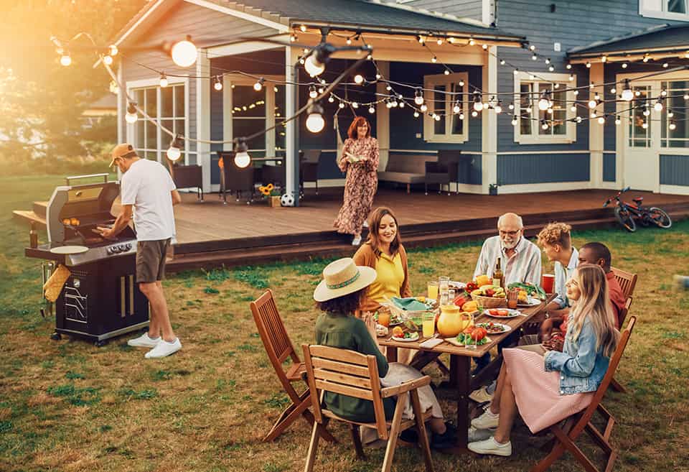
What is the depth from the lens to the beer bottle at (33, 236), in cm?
743.4
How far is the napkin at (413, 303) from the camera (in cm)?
492.8
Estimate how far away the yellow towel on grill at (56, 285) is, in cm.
664.1
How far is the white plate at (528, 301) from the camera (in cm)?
516.4
